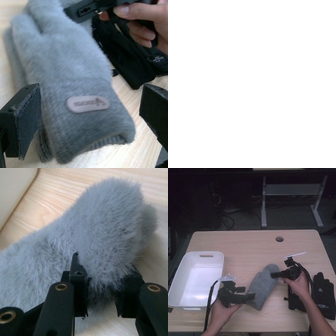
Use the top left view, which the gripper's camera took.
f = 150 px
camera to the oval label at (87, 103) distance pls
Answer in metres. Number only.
0.129

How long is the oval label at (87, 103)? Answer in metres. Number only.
0.035

